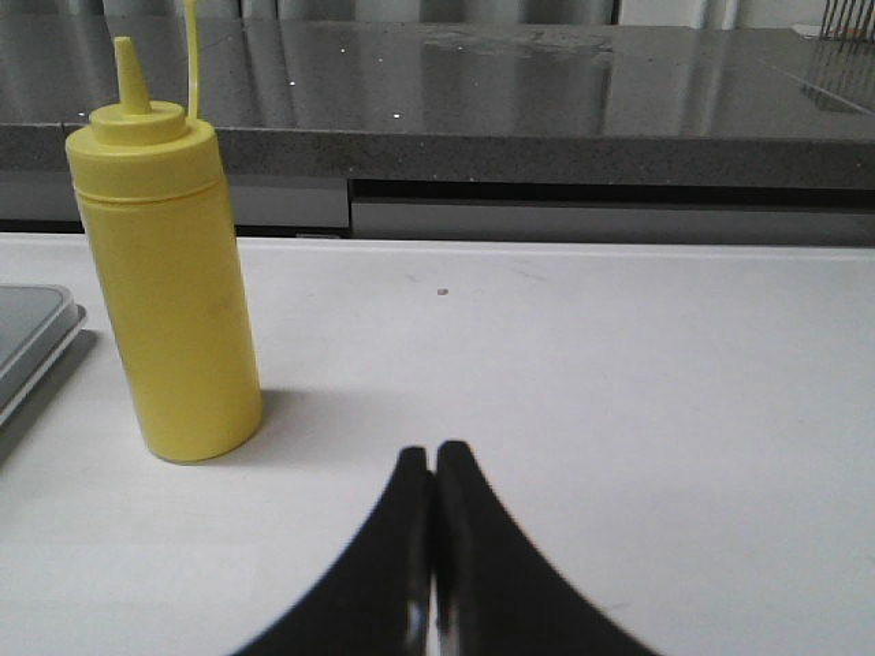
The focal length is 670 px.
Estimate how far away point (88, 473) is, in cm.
33.9
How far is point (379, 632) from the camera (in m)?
0.06
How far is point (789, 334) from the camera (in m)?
0.46
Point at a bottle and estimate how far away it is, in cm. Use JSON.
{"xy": [151, 185], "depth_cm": 27.4}
